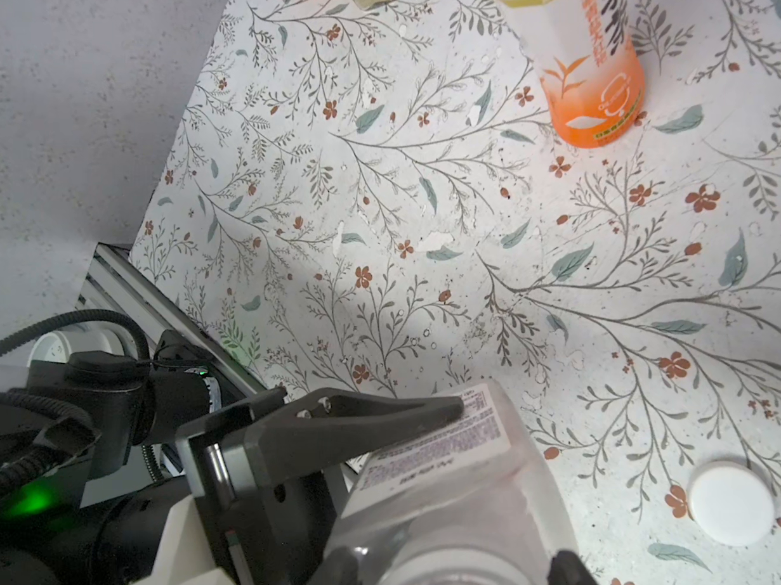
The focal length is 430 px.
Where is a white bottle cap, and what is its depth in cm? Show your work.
Position in the image: (730, 502)
Opposite edges: (704, 530), (757, 476)
Apparent size = sqrt((757 - 704)^2 + (530 - 476)^2) = 76 px
True size ≈ 3.9 cm
Distance = focal length * true size / apparent size = 430 * 3.9 / 76 = 22.1 cm
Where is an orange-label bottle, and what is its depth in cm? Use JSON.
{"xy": [561, 0], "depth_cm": 17.5}
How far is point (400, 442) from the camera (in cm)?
16.6
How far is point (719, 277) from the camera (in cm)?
25.0
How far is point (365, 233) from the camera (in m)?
0.372
